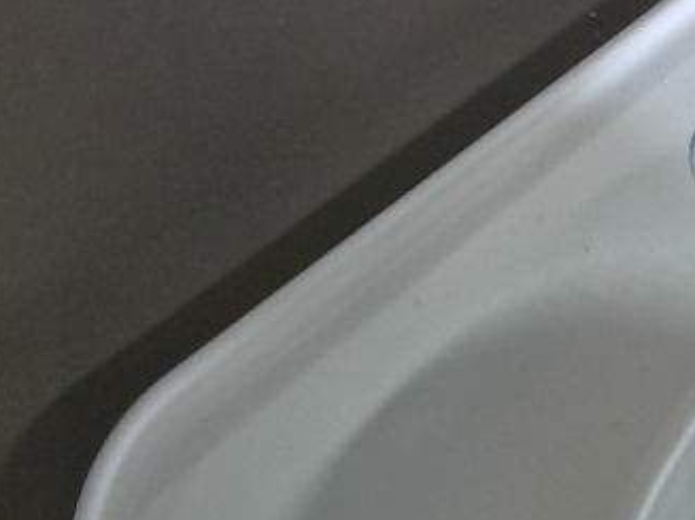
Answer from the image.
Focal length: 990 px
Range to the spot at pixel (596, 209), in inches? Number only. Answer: 8.1
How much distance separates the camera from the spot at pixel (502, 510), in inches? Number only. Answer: 7.2
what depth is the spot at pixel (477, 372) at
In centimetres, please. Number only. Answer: 18.6
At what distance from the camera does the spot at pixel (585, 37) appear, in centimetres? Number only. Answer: 21.2
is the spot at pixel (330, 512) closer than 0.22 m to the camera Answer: yes
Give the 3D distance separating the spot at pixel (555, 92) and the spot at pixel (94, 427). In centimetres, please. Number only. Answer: 10.8
